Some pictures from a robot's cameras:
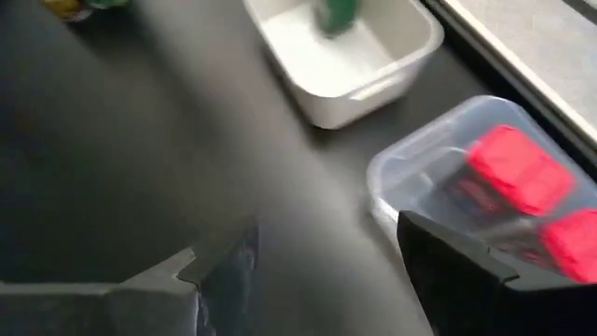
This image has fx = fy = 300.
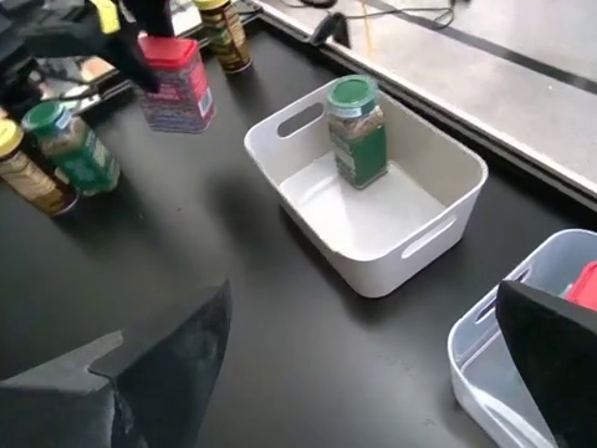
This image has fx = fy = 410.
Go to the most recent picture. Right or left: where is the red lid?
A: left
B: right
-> A
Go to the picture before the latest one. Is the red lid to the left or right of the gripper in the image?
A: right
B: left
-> A
